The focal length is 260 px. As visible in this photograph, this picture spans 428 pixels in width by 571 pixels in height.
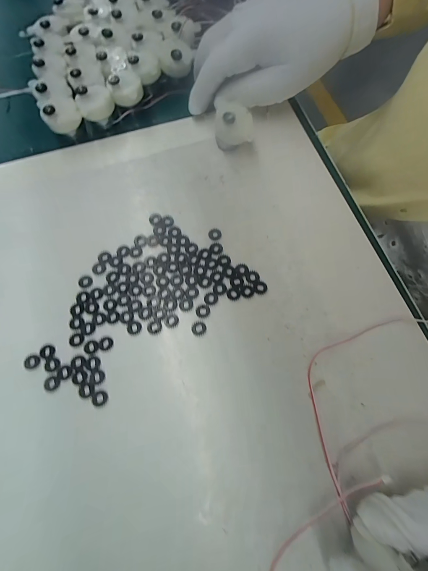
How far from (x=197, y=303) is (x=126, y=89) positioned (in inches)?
8.38

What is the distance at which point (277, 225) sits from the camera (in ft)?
0.713

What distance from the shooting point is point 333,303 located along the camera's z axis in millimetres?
193

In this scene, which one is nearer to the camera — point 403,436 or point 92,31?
point 403,436

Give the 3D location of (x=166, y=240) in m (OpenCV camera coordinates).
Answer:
(-0.039, -0.037, 0.218)

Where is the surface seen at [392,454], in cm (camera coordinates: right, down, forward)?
(10.9, 10.3, 16.1)

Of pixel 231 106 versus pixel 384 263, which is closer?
pixel 384 263

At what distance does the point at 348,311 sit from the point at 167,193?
0.579ft

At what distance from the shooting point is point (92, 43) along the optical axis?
0.267 metres

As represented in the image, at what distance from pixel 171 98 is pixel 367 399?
0.313 m

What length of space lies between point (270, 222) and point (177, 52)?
0.619 feet

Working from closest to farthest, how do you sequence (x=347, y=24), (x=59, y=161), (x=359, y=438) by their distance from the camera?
(x=359, y=438) < (x=347, y=24) < (x=59, y=161)

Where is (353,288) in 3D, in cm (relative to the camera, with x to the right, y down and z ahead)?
(10.4, 0.2, 19.7)

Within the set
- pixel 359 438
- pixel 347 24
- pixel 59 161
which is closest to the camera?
pixel 359 438

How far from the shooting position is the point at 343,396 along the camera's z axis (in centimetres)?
17.3

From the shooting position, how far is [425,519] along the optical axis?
129 millimetres

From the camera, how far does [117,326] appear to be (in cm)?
19.5

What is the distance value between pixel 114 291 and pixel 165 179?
11.1 cm

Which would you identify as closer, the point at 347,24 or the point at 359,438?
the point at 359,438

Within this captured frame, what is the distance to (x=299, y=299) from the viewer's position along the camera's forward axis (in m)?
0.197

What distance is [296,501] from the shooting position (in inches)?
6.13

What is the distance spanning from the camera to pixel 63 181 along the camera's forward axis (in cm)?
24.5

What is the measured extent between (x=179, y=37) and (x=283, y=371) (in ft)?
1.070
